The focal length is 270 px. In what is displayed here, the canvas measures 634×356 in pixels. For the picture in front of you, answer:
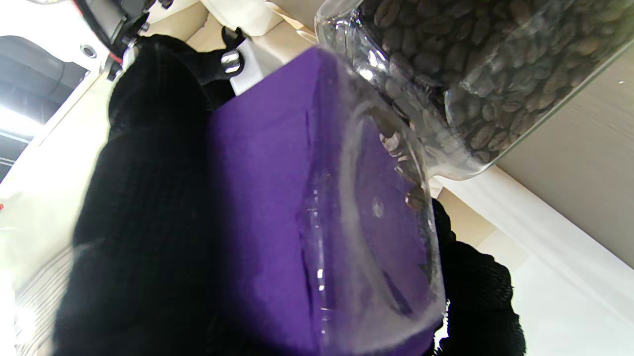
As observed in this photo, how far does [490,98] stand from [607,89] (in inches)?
5.84

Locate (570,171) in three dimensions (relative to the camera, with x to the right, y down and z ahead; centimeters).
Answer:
(25.2, -1.7, 25.9)

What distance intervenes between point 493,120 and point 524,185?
31.6 centimetres

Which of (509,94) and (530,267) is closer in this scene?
(509,94)

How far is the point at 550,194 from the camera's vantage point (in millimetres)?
313

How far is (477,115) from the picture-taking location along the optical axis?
0.345ft

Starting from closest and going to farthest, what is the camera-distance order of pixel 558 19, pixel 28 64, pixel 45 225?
pixel 558 19, pixel 45 225, pixel 28 64

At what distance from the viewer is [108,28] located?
22.8 centimetres

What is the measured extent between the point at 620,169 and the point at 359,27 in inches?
10.20

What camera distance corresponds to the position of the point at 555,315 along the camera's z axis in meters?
0.312

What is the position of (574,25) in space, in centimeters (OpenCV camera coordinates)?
(9.5, -5.9, 9.5)

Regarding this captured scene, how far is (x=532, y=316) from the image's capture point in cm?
32.3

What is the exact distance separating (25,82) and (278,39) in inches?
111.81

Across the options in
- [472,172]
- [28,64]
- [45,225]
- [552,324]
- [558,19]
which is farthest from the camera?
[28,64]

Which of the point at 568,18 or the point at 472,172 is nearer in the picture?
the point at 568,18

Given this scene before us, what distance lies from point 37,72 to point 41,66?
6.4 centimetres

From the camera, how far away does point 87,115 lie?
748 millimetres

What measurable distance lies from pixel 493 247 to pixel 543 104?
0.311m

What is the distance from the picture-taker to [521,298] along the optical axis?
1.090 ft

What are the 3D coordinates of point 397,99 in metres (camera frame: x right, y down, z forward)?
(0.035, -0.036, 0.110)

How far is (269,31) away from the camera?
2.565ft

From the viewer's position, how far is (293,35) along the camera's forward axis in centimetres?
73.5

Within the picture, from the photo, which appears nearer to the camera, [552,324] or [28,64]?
[552,324]
